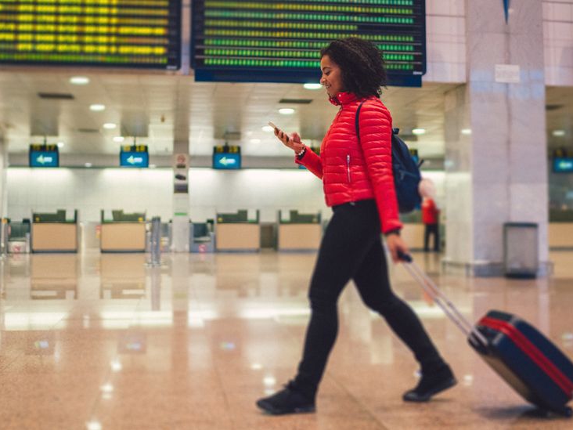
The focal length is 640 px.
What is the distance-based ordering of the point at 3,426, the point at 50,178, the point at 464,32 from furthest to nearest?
the point at 50,178 > the point at 464,32 > the point at 3,426

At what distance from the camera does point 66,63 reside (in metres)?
8.70

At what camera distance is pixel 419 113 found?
14186 mm

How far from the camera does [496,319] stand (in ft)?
9.52

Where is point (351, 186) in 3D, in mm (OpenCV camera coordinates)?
(294, -130, 2872)

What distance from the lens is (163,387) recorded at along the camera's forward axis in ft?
10.6

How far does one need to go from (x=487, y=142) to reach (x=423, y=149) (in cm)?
1152

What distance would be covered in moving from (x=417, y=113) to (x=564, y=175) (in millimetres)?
15741

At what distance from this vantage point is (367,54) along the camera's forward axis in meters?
2.97

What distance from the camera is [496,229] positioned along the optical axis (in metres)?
10.7

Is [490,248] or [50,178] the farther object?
[50,178]

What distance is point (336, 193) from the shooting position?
2907mm

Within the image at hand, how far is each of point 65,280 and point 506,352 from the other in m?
8.26

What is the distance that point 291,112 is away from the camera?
14.2 metres

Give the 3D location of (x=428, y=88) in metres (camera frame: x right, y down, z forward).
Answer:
(2.48, -2.22, 11.17)

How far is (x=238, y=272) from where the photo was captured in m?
11.4

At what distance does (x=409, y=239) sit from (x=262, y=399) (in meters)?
19.9

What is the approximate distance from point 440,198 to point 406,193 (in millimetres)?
24746

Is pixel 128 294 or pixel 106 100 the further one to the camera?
pixel 106 100

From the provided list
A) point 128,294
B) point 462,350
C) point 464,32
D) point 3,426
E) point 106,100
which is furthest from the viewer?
point 106,100

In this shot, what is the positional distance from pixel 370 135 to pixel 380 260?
62 centimetres

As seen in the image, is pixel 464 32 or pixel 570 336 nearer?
pixel 570 336

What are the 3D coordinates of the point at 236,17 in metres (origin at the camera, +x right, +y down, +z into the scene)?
(-0.69, -2.68, 8.65)
